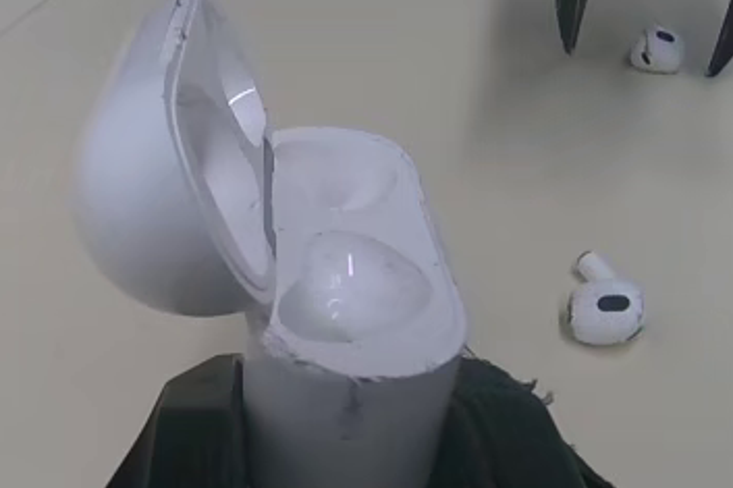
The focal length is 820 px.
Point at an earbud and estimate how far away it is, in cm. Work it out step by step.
Location: (607, 308)
Opposite edges: (572, 295), (644, 307)
Apparent span = √((644 - 572)² + (307 - 295)²) = 73 px
True span ≈ 1.6 cm
Depth = focal length × true span / apparent span = 820 × 1.6 / 73 = 18.0 cm
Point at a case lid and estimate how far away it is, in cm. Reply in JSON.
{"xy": [173, 183], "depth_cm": 7.1}
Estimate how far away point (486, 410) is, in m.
0.074
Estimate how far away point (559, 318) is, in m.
0.204
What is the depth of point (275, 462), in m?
0.079
